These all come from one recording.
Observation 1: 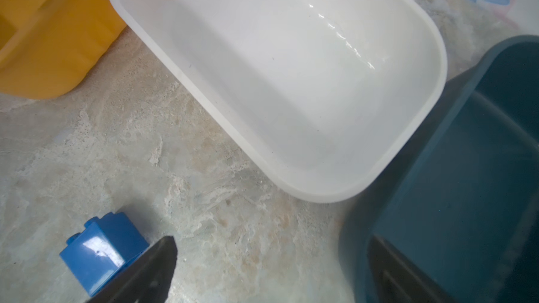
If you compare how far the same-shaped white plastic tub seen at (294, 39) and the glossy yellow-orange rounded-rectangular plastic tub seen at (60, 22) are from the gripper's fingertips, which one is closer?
The same-shaped white plastic tub.
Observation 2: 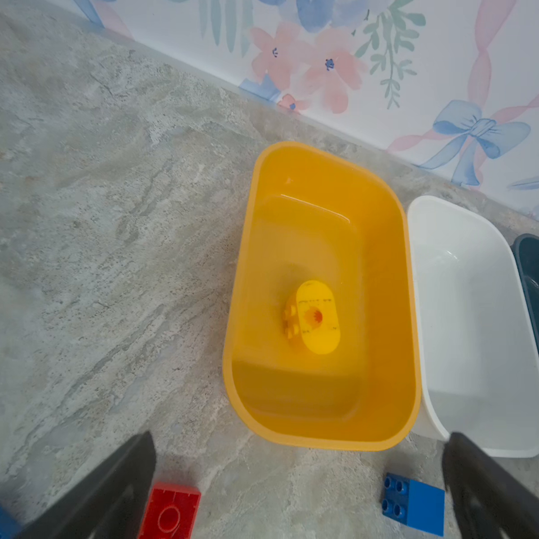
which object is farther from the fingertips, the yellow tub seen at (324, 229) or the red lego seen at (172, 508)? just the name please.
The yellow tub.
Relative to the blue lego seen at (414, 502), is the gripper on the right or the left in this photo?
Left.
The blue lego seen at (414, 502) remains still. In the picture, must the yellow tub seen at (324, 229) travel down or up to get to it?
Down.
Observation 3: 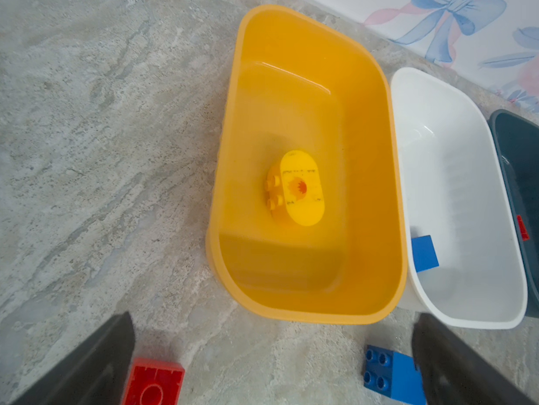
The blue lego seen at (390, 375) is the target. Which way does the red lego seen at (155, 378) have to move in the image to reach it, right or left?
Right.
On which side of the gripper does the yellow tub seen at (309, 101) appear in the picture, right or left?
Right.
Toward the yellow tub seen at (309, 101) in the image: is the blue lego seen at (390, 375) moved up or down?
Up.
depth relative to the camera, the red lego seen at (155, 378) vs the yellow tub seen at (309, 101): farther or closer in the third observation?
Closer.
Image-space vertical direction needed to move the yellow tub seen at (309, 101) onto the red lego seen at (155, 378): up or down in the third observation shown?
Down.
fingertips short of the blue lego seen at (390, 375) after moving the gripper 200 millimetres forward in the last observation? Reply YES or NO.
NO.
